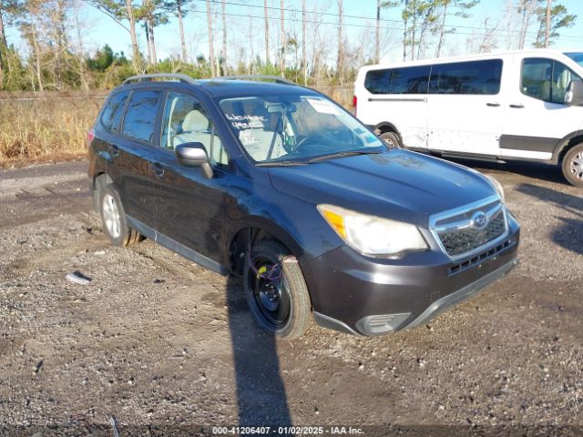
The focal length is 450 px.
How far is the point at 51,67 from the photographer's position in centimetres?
2591

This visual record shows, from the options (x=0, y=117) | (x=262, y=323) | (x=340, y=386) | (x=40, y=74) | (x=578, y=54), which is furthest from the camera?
(x=40, y=74)

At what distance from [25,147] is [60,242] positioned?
8085 mm

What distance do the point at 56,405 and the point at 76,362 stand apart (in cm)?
44

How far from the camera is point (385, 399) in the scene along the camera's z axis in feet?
8.74

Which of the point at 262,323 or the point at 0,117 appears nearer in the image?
the point at 262,323

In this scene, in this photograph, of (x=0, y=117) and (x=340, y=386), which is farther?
(x=0, y=117)

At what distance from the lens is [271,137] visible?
364 cm

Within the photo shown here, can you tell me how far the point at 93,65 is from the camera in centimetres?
2936

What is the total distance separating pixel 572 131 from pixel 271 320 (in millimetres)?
6414

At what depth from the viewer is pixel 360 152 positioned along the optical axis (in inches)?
149

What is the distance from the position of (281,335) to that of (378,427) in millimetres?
959

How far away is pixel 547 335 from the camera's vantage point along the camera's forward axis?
324 centimetres

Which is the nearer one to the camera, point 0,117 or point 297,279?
point 297,279

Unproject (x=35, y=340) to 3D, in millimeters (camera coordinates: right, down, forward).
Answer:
(-1901, 901, 3369)

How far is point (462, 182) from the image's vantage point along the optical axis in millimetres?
3230

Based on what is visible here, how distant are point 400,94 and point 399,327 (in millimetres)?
7817

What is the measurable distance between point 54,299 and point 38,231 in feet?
7.36

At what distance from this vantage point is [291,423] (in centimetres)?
249

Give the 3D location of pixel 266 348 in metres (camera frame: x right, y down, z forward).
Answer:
(-0.18, 0.91, 3.18)

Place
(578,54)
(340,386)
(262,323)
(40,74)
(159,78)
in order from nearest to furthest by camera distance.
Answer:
(340,386) < (262,323) < (159,78) < (578,54) < (40,74)

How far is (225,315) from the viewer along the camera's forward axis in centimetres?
365

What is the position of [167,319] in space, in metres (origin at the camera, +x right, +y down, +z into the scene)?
(-0.99, 0.80, 3.63)
